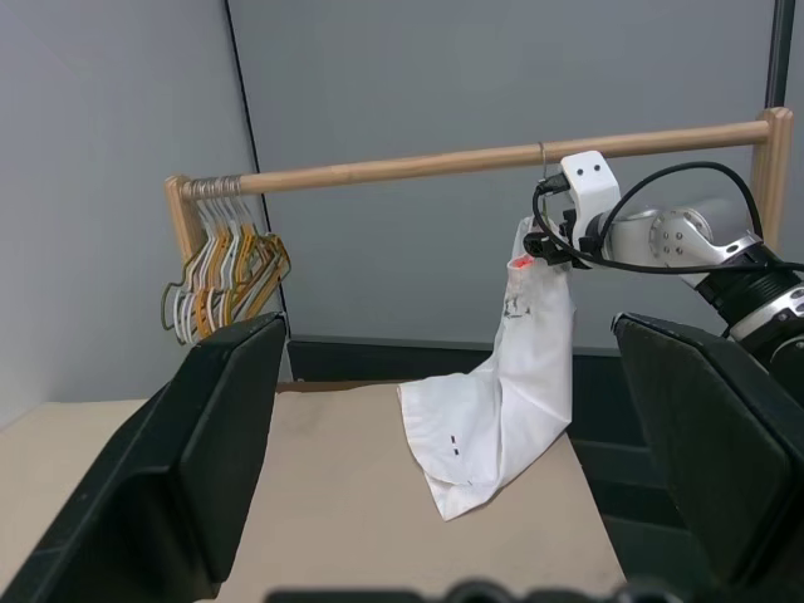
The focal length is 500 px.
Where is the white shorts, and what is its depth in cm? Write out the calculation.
Location: (503, 403)
Edges: (427, 482), (569, 290)
Size in the image = √((569 - 427)² + (482 - 290)²) = 239 px
Actual size ≈ 25.7 cm
Distance = focal length · actual size / size in the image = 500 · 25.7 / 239 = 53.8 cm
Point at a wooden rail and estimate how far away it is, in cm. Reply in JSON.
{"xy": [416, 163], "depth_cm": 68.9}
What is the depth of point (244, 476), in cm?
7.9
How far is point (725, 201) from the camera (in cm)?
36.5
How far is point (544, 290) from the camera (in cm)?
55.0
